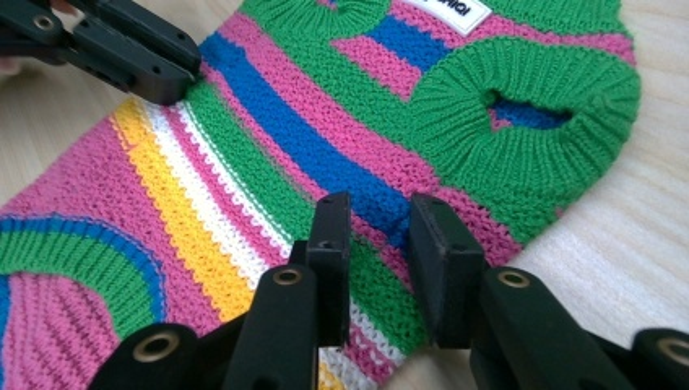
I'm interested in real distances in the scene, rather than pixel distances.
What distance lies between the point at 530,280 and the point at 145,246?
11.3cm

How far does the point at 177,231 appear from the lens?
0.381 ft

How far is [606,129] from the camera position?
82mm

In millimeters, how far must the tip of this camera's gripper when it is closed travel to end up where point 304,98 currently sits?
48

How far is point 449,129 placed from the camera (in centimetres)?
9.5

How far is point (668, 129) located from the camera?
0.107 m

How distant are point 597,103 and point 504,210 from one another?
33 mm

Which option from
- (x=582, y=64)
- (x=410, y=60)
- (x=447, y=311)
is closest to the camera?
(x=447, y=311)

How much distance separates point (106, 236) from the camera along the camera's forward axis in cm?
12.4

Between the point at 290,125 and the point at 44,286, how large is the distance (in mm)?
105

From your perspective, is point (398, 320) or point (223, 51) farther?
point (223, 51)

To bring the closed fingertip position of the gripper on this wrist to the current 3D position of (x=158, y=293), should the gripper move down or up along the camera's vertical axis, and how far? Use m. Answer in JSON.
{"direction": "down", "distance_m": 0.023}

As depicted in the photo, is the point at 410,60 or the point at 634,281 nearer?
the point at 634,281

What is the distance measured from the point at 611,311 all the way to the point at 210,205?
12.1 cm

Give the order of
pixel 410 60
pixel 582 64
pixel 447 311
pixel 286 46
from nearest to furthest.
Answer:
pixel 447 311 < pixel 582 64 < pixel 410 60 < pixel 286 46

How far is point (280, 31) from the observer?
14.6cm

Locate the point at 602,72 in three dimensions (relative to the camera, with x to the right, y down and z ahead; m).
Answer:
(0.064, -0.031, 0.087)

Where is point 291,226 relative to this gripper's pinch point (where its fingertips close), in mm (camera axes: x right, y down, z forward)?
(-23, 2, -13)

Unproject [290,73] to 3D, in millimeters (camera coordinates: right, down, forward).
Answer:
(-20, -45, 132)

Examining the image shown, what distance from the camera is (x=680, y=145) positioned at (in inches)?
4.10

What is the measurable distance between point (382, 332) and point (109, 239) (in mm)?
100

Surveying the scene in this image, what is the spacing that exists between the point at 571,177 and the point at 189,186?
0.117 m

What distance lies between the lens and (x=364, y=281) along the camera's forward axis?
8.8 cm

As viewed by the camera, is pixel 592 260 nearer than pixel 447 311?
No

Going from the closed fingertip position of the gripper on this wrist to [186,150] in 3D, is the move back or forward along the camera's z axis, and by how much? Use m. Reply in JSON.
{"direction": "forward", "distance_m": 0.024}

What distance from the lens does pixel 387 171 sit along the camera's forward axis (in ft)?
0.314

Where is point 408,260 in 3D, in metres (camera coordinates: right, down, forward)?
(0.016, 0.016, 0.087)
